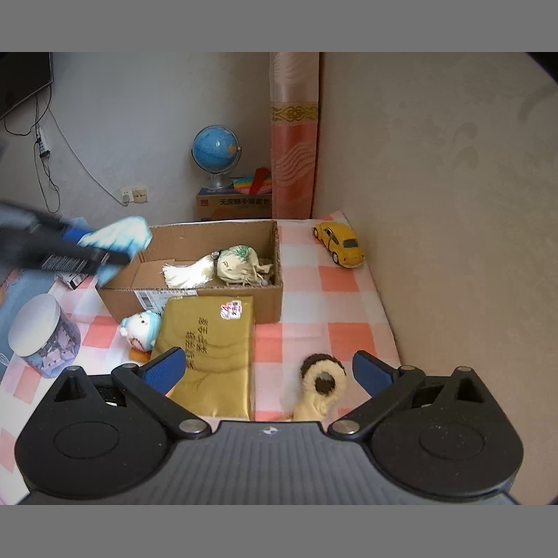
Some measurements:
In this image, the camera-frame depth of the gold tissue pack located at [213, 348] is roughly 22.4 centimeters.
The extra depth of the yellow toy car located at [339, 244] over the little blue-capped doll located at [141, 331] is 13.3 centimeters.
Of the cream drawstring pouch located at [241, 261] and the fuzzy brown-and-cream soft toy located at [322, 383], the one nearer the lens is the fuzzy brown-and-cream soft toy.
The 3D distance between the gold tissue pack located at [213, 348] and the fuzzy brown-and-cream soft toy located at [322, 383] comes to 10.9 centimeters.
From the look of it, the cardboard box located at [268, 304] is 29.0 centimeters from the camera.
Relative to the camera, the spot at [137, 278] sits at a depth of 37.1 centimeters.
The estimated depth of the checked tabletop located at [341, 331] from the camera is 31.0 centimeters.
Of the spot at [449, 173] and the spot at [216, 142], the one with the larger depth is the spot at [216, 142].
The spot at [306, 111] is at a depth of 66.0 centimeters.
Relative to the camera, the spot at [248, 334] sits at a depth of 23.7 centimeters.
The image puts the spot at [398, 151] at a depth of 27.0 centimeters.
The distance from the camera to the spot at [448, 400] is 5.9 centimeters.
